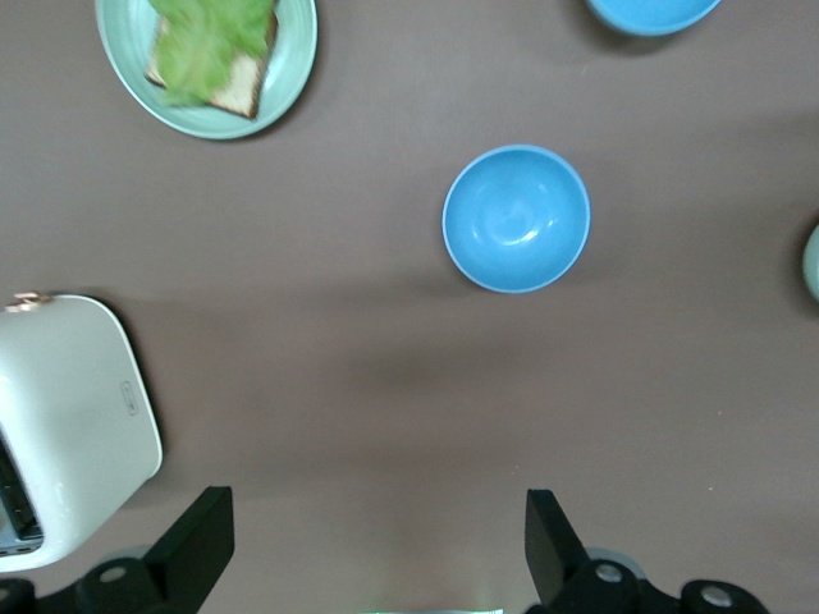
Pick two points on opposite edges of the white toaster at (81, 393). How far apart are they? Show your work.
Real size: about 24.2 cm
Edges: (81, 296), (81, 543)
Apparent size = 543 - 296 = 247 px
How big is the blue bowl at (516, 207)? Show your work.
Real size: about 13.7 cm
Edges: (463, 272), (570, 165)
Apparent size = sqrt((570 - 463)^2 + (272 - 165)^2) = 151 px
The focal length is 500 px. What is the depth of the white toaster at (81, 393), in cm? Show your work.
Depth = focal length * real size / apparent size = 500 * 24.2 / 247 = 49.0 cm
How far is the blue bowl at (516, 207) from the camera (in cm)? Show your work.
Depth = focal length * real size / apparent size = 500 * 13.7 / 151 = 45.4 cm
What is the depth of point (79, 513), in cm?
44.3
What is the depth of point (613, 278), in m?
0.515
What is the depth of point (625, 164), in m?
0.486
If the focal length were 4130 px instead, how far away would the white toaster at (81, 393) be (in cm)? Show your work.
Depth = focal length * real size / apparent size = 4130 * 24.2 / 247 = 404.6 cm
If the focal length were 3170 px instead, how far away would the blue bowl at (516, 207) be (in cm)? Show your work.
Depth = focal length * real size / apparent size = 3170 * 13.7 / 151 = 287.6 cm
